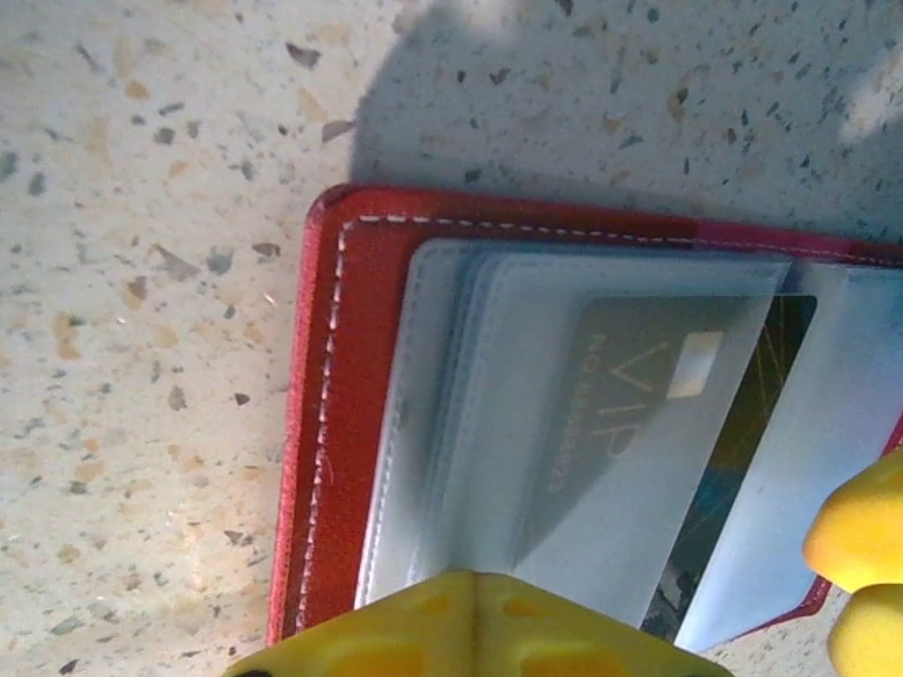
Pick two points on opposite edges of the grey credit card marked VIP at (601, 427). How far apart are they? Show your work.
Real span ≈ 3.9 cm
Edges: (547, 531), (669, 298)
Span in pixels = sqrt((669 - 547)^2 + (531 - 298)^2) = 263 px
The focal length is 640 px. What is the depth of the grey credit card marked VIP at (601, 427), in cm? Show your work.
Distance = focal length * real span / span in pixels = 640 * 3.9 / 263 = 9.5 cm
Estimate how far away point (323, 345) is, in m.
0.070
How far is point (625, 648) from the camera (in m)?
0.068
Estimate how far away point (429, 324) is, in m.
0.073
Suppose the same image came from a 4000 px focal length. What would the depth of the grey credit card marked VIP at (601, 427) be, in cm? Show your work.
Distance = focal length * real span / span in pixels = 4000 * 3.9 / 263 = 59.3 cm
